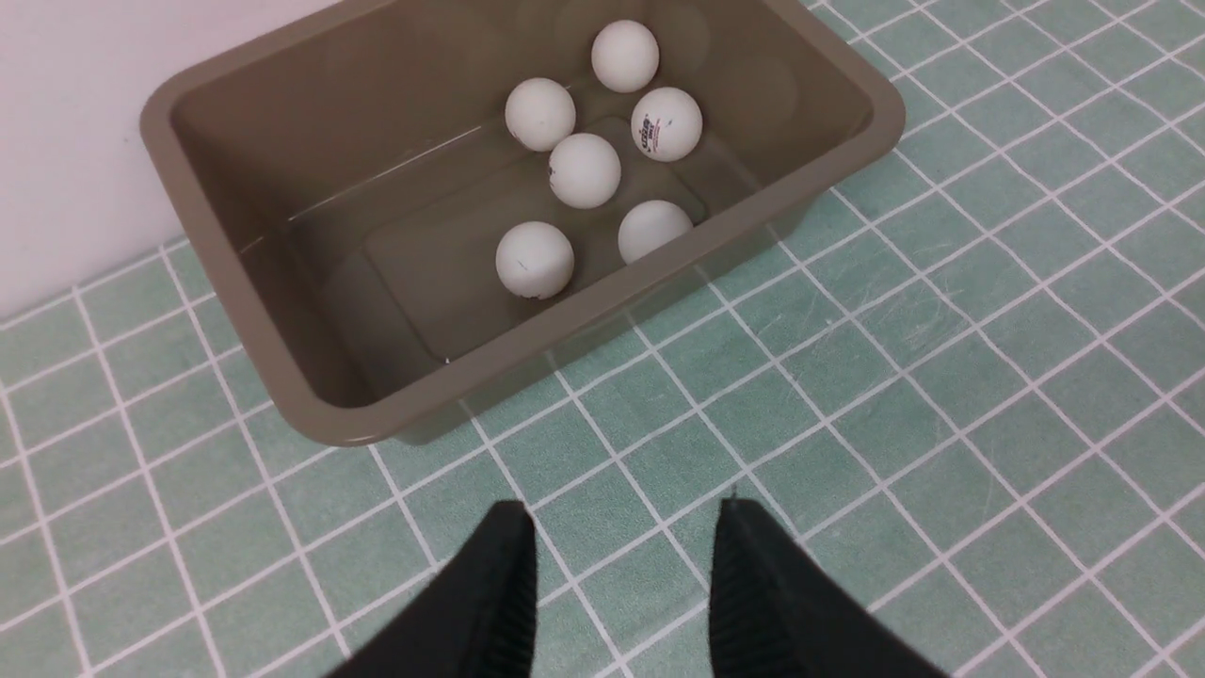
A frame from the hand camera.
Q: Where would the plain ball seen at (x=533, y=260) be in the camera's coordinate system (x right, y up, z backward)? Give x, y, z in meters.
A: [-0.036, 0.045, -0.428]
